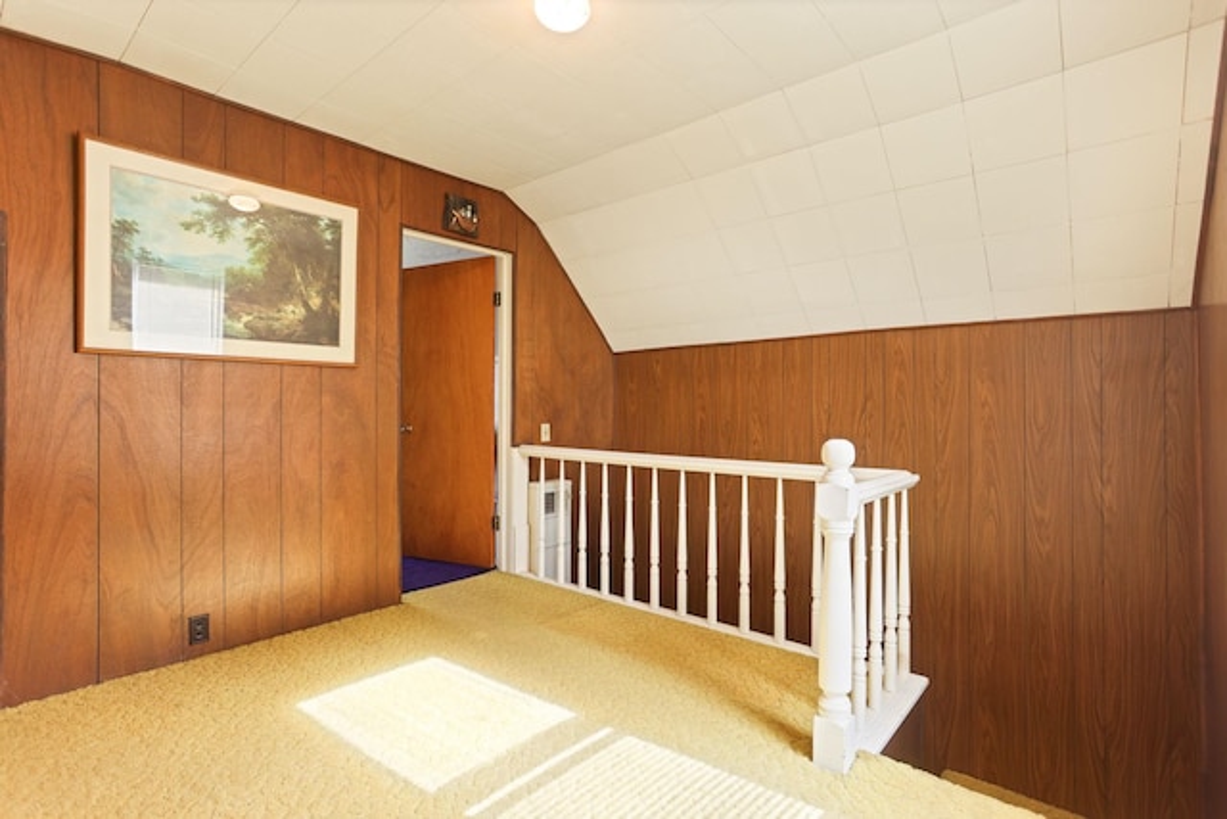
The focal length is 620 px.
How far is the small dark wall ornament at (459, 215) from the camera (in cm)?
323.4
